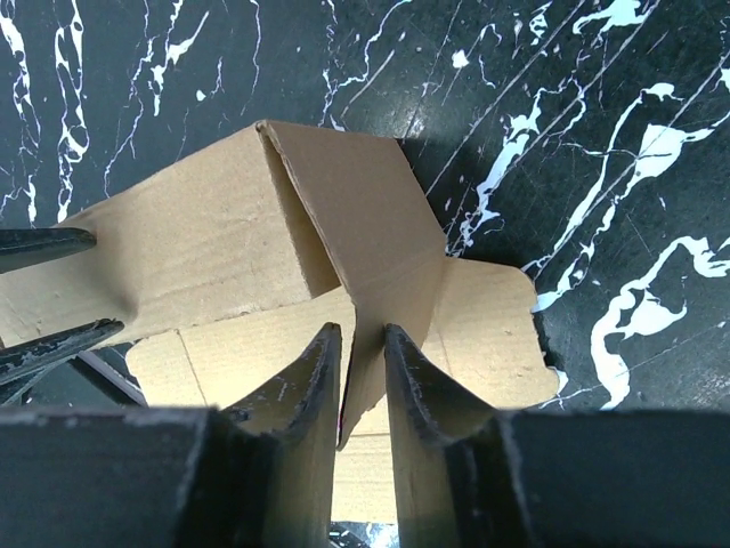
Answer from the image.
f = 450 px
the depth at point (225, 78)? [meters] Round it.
0.22 meters
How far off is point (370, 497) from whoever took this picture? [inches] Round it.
10 inches
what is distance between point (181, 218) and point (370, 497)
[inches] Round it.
8 inches
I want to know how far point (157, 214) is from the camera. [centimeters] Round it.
14 centimeters
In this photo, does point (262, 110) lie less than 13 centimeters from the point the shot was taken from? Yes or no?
no
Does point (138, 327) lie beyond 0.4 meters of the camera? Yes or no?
no
